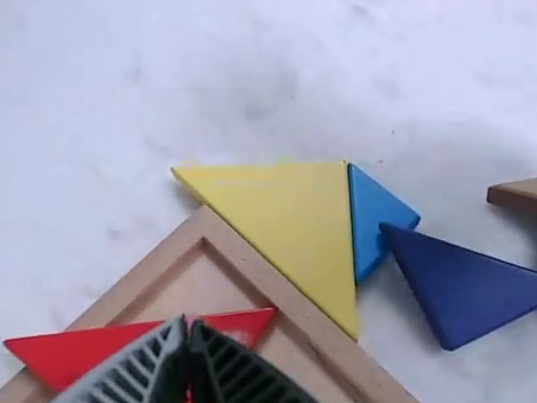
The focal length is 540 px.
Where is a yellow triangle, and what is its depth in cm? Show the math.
Pixel: (296, 222)
Opposite edges: (262, 255), (345, 163)
Size in the image = √((345 − 262)² + (255 − 163)²) = 124 px
Actual size ≈ 4.5 cm
Distance from the camera = focal length × actual size / size in the image = 540 × 4.5 / 124 = 19.6 cm
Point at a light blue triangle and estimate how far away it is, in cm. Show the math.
Pixel: (376, 211)
Opposite edges: (352, 224), (420, 219)
Size in the image = √((420 − 352)² + (224 − 219)²) = 68 px
Actual size ≈ 2.3 cm
Distance from the camera = focal length × actual size / size in the image = 540 × 2.3 / 68 = 18.3 cm
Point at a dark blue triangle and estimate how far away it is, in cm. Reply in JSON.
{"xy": [461, 288], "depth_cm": 17.2}
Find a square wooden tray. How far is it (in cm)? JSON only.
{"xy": [343, 377], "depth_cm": 17.6}
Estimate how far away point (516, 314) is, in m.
0.169
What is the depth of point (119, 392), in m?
0.099
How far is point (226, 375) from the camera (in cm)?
10.8
